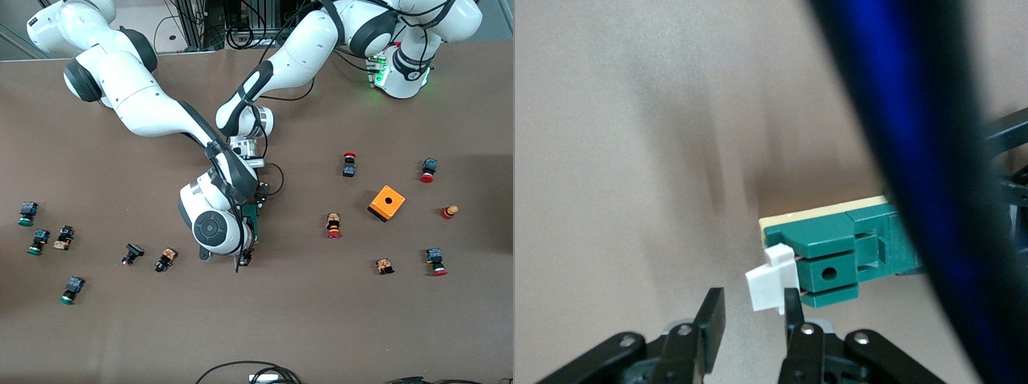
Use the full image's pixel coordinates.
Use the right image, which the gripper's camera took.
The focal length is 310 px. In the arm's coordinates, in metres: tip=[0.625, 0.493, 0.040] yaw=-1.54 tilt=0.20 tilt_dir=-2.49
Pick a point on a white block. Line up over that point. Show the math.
White block: pixel (774, 287)
Going straight down, the gripper lands at: (753, 306)
Gap right in the picture ≈ 0.011 m
Gap up in the picture ≈ 0.012 m
Picture right, in the arm's axes = (cos(yaw), sin(yaw)) = (cos(-1.54), sin(-1.54)) = (0.031, -1.000)
Picture up, in the arm's axes = (-sin(yaw), cos(yaw)) = (1.000, 0.031)
Move = gap right * picture right + gap up * picture up = 0.011 * (0.031, -1.000) + 0.012 * (1.000, 0.031) = (0.012, -0.011) m
New position = tip + move = (0.625, 0.493) + (0.012, -0.011) = (0.637, 0.482) m
Length of the move = sqrt(0.012^2 + (-0.011)^2) = 0.016 m
Lined up before moving (within 0.02 m)? 0.016 < 0.02, so yes
